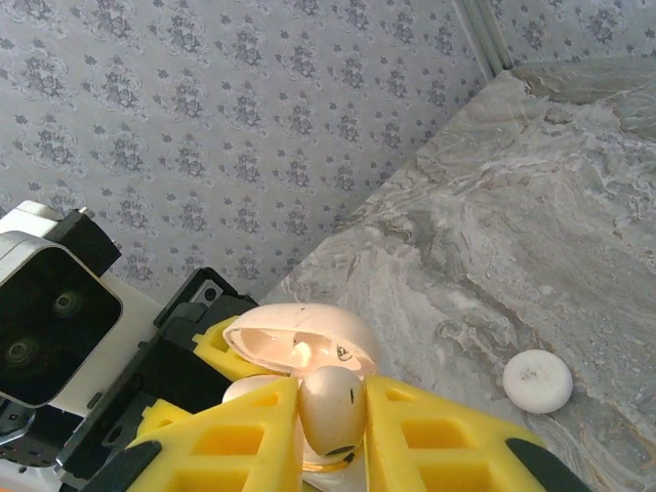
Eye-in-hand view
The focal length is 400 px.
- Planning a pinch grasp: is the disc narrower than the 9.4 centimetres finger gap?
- yep
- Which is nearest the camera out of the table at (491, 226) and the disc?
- the disc
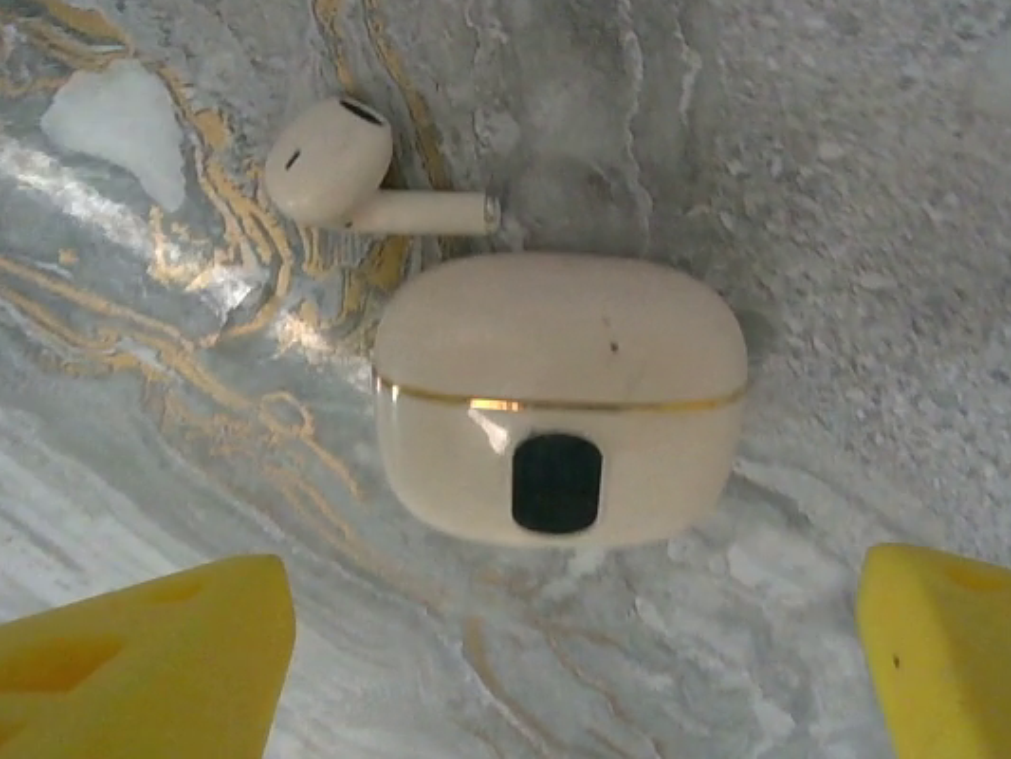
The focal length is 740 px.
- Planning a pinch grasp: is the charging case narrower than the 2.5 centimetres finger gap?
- nope
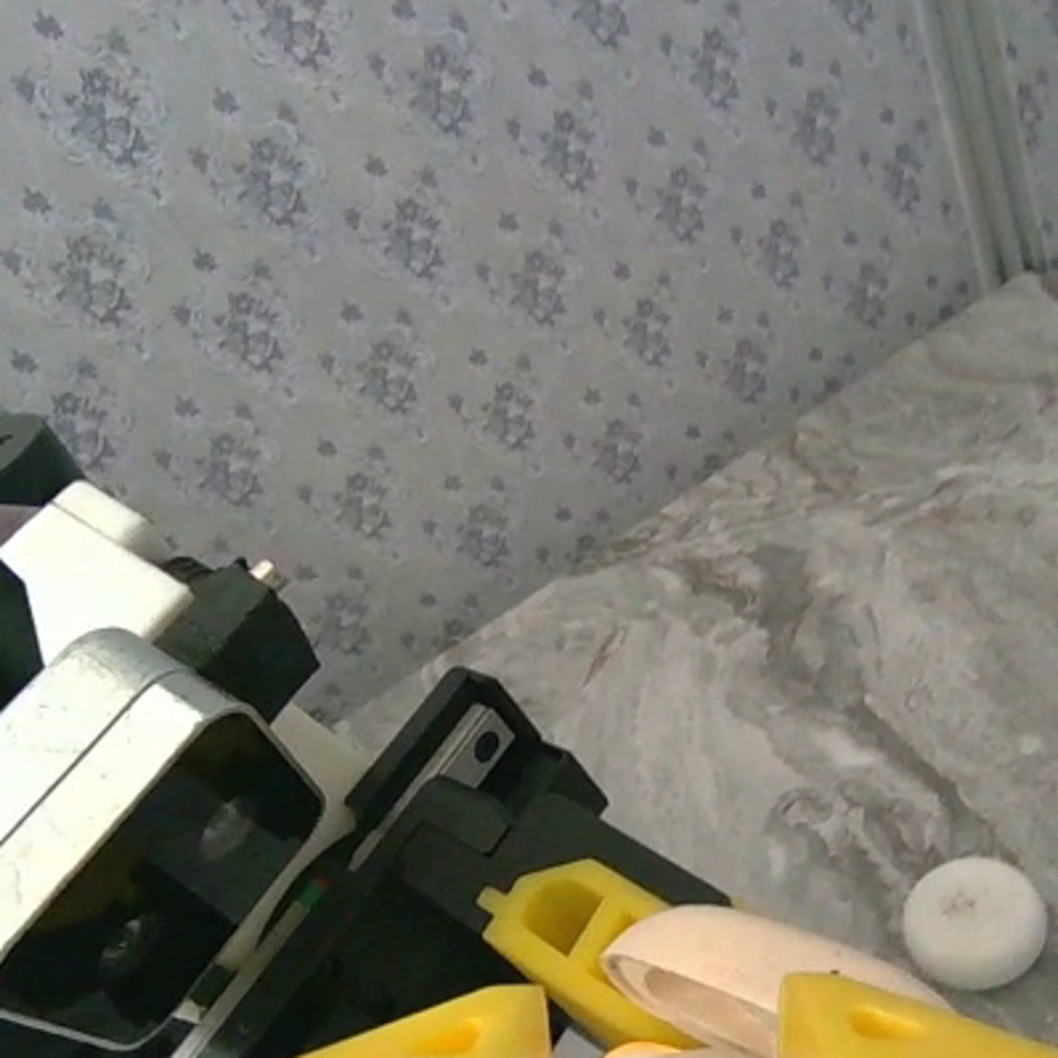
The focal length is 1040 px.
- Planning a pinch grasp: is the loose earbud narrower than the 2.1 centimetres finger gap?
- nope
